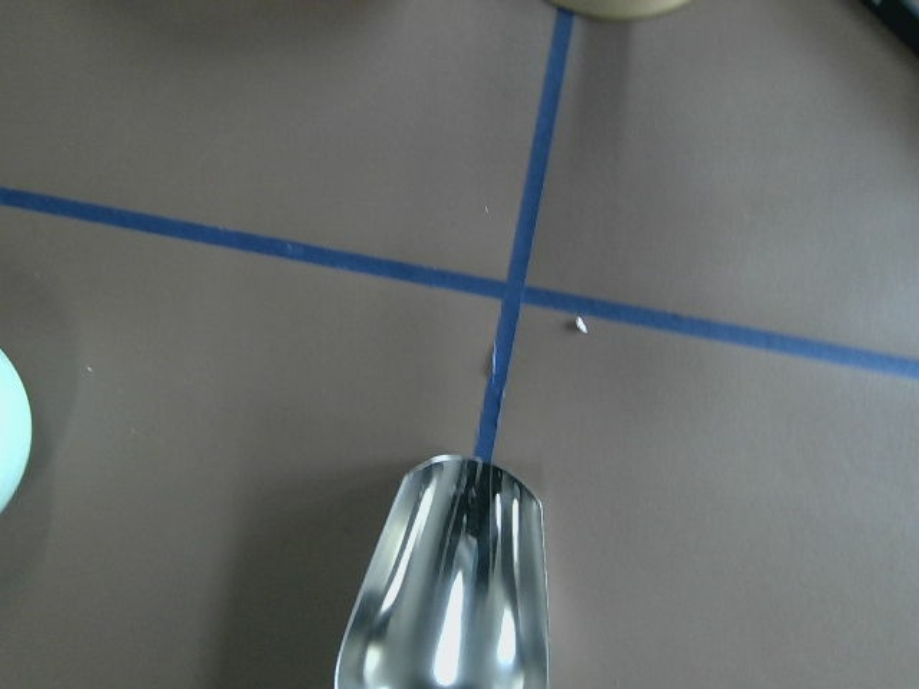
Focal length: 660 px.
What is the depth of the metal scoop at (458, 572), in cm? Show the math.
Actual span ≈ 8.7 cm
Edges: (368, 572), (544, 572)
Apparent span = 544 - 368 = 176 px
Distance from the camera = focal length * actual span / apparent span = 660 * 8.7 / 176 = 32.6 cm
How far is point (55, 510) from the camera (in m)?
0.349
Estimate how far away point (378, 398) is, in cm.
35.1
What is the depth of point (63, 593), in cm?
34.5
